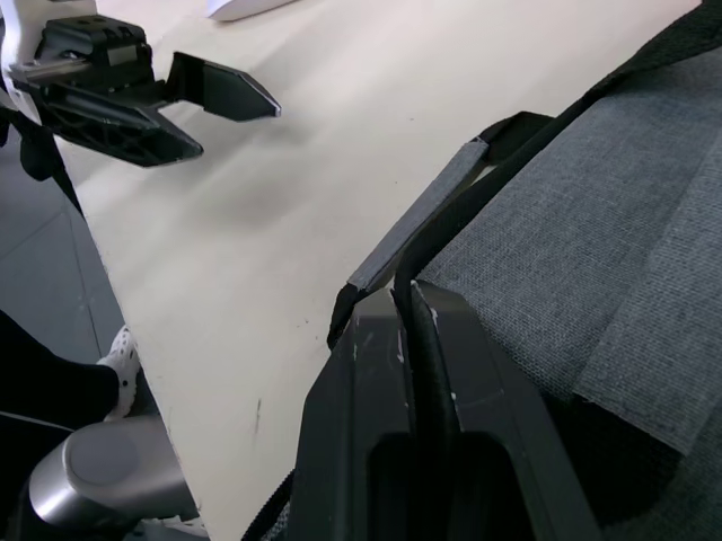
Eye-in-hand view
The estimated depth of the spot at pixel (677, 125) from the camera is 11.8 cm.
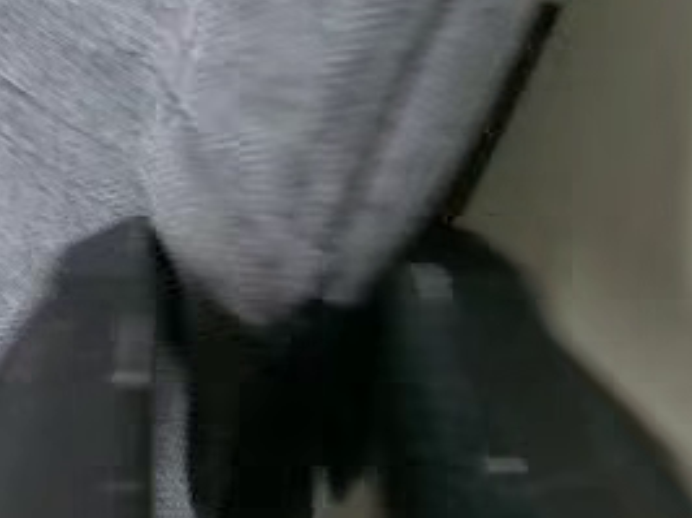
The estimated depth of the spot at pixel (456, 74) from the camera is 7.7 cm.
